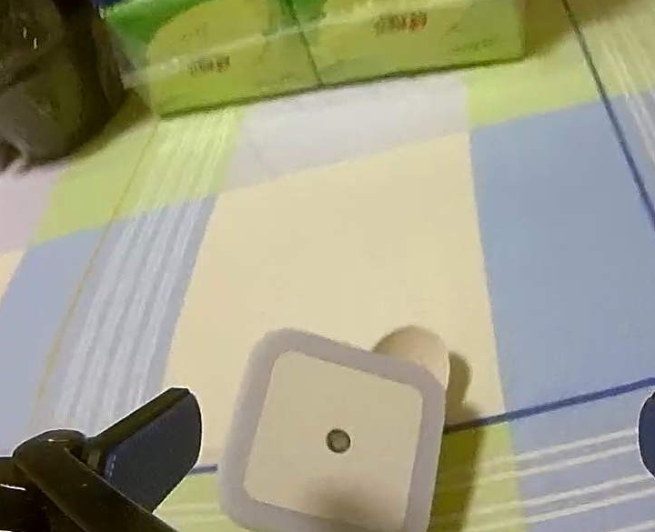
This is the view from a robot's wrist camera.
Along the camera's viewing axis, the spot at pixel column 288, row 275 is 31.9 centimeters out.
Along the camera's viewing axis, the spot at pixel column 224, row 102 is 44.9 centimeters out.
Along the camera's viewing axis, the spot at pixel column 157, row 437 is 11.1 centimeters out.
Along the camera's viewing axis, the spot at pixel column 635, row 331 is 23.2 centimeters out.
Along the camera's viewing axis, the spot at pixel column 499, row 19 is 36.0 centimeters out.
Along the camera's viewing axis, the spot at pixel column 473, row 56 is 38.1 centimeters out.
